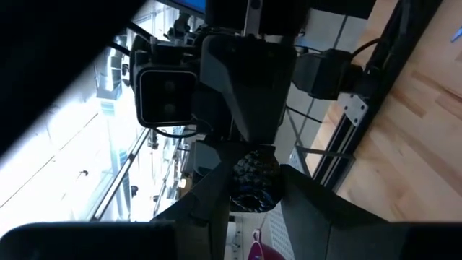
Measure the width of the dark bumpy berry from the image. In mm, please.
19 millimetres
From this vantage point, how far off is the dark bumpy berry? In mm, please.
89 millimetres
